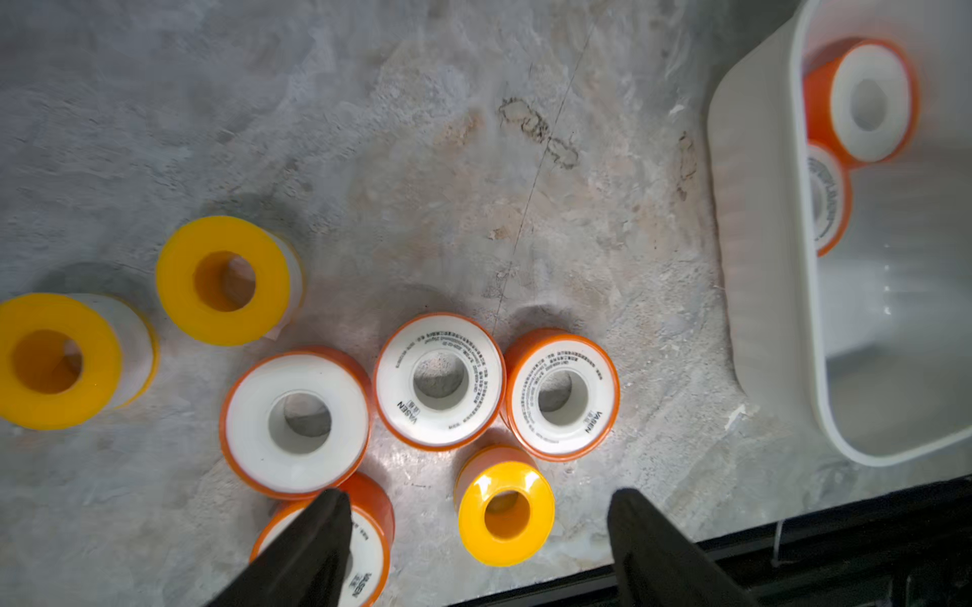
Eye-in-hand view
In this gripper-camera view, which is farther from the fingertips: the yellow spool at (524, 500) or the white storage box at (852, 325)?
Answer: the white storage box
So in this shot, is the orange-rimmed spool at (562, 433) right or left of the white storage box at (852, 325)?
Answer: left
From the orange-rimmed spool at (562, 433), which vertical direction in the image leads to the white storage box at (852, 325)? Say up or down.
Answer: up
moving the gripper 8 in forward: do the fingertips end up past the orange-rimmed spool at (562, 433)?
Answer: yes
